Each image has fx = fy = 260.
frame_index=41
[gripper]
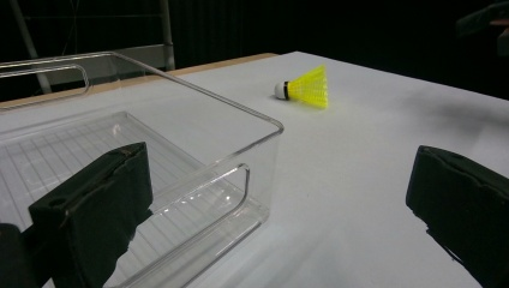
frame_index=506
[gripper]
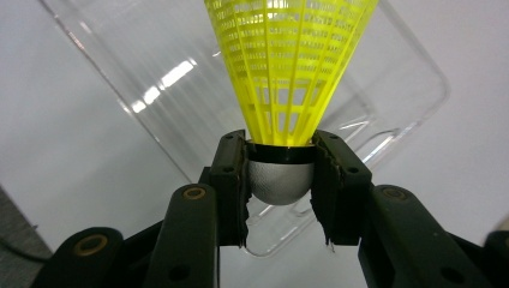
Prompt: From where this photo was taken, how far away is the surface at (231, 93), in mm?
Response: 221

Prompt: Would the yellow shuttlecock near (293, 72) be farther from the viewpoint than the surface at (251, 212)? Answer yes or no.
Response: No

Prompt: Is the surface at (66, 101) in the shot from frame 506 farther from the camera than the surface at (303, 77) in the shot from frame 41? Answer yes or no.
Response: No

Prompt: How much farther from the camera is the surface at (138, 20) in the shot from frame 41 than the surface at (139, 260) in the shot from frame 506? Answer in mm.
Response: 1695

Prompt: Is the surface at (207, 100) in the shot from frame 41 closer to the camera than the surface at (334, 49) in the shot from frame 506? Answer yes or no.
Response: No

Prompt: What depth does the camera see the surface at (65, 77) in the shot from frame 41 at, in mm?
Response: 1505

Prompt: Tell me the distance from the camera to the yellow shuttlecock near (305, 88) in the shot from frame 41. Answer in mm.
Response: 393

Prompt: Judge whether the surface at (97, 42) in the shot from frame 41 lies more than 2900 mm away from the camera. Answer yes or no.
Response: No

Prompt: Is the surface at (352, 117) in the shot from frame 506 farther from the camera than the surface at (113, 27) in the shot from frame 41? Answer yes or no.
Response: No

